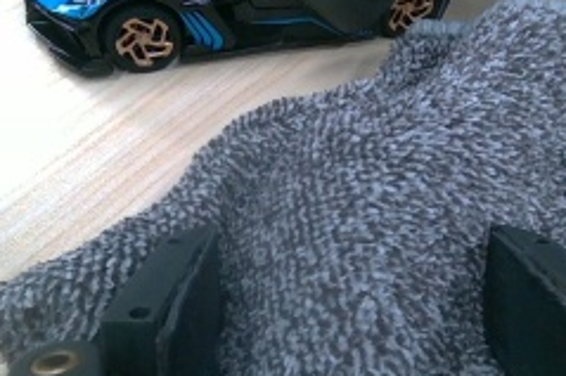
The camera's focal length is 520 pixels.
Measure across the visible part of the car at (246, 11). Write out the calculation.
Actual span ≈ 13.7 cm
Endpoints: (27, 11), (441, 11)
Span in the image = 441 − 27 = 414 px
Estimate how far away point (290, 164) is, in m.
0.108
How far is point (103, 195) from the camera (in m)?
0.133
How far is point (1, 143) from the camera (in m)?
0.140
